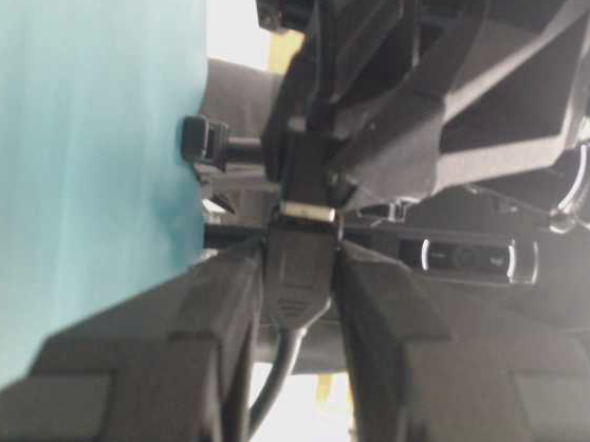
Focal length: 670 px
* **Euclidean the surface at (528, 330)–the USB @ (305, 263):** 8 centimetres.
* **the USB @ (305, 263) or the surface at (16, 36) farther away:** The surface at (16, 36).
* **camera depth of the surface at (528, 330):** 9 centimetres.
